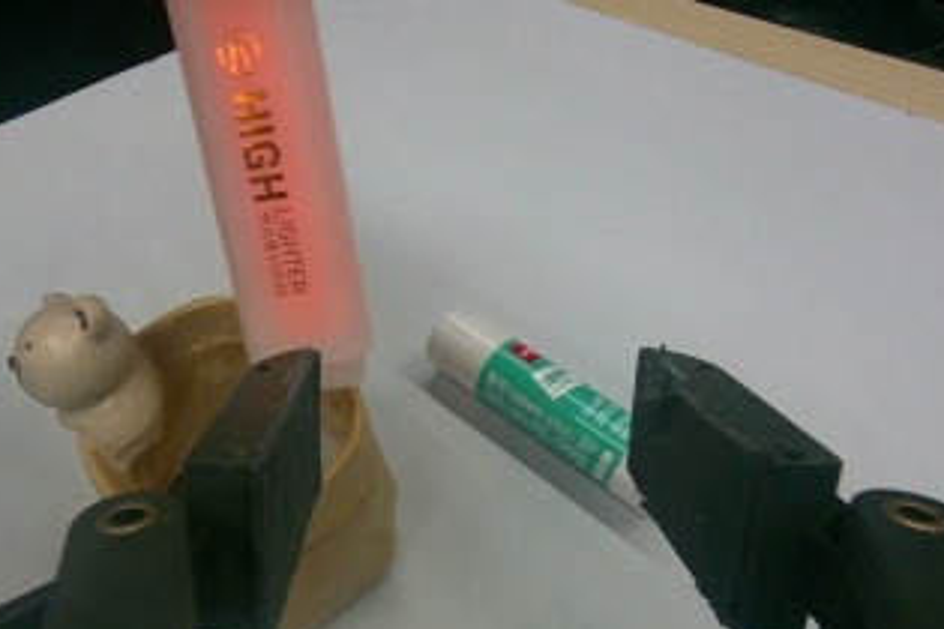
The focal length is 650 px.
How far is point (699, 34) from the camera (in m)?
0.449
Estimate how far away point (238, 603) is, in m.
0.072
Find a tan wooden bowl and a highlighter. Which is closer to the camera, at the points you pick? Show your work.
Tan wooden bowl: pixel (193, 339), depth ≈ 18.3 cm
Highlighter: pixel (250, 52), depth ≈ 10.9 cm
Compare the depths: 10.9 < 18.3
Closer: highlighter
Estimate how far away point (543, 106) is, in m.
0.374
